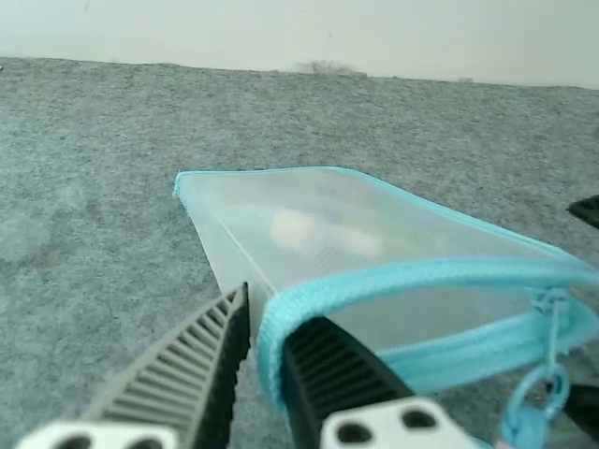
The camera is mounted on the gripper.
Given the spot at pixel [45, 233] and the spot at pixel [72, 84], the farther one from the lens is the spot at pixel [72, 84].
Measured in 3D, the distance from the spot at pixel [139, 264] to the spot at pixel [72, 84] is 216 millimetres.
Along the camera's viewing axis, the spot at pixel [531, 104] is 401 millimetres out.
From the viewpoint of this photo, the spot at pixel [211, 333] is 106 millimetres away.
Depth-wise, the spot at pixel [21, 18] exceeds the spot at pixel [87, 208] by 94 millimetres.
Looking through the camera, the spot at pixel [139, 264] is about 248 millimetres away.
